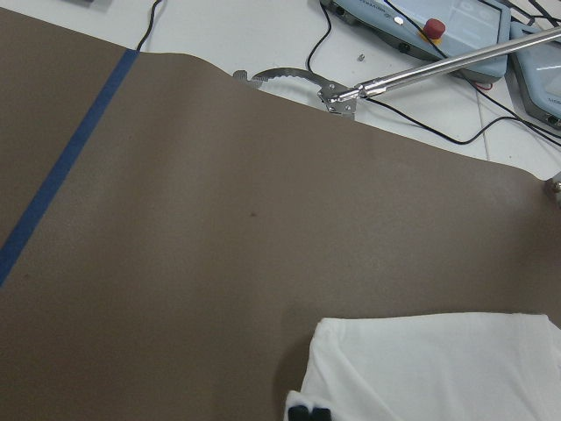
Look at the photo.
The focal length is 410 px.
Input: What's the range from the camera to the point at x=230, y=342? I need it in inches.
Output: About 8.7 inches from the camera.
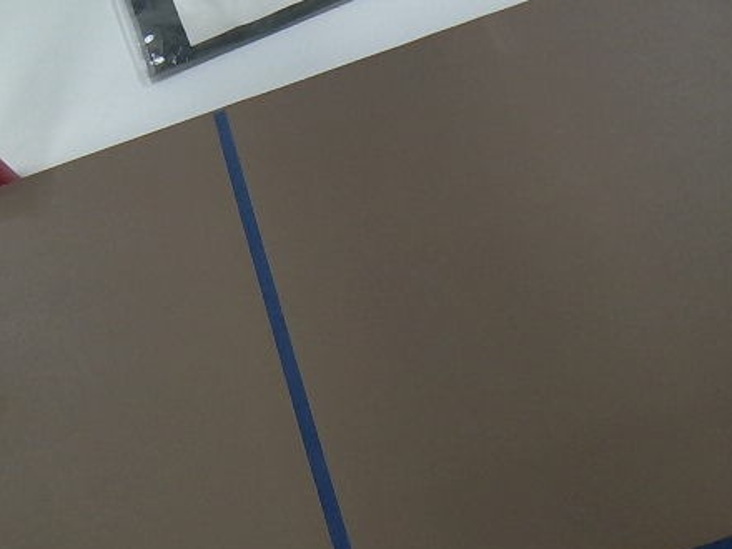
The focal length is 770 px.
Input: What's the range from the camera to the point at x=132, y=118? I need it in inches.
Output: About 28.8 inches from the camera.
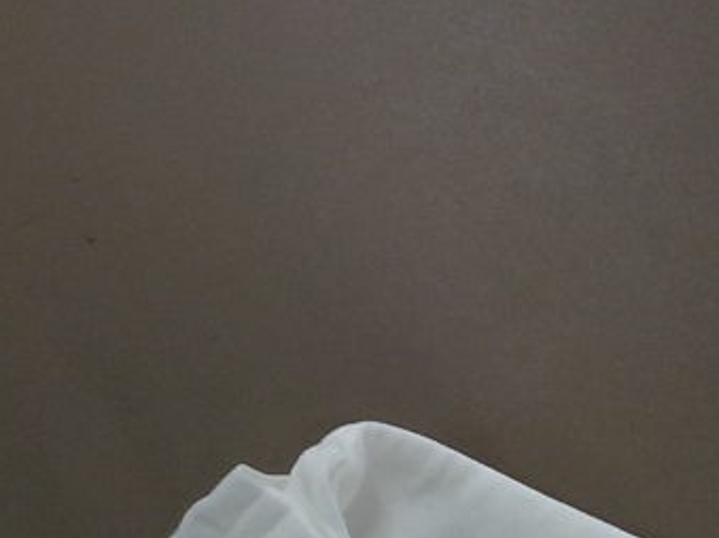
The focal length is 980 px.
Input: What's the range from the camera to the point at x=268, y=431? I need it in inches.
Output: About 10.1 inches from the camera.
